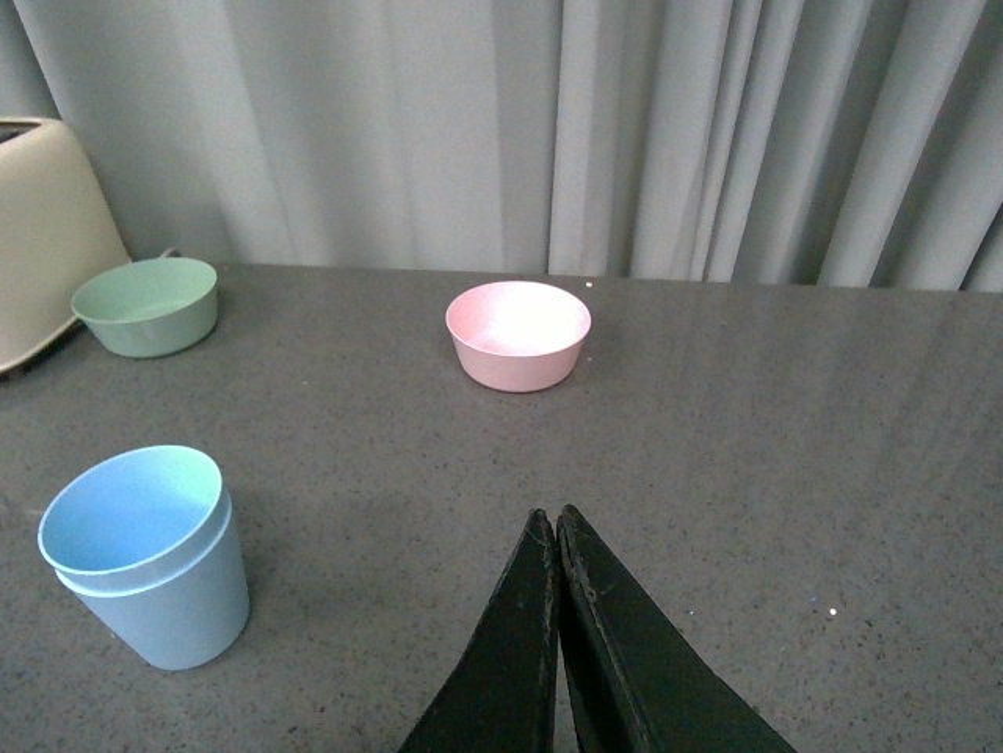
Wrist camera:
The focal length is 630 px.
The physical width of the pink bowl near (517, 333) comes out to 0.11 m.
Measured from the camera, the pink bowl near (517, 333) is 0.58 m away.
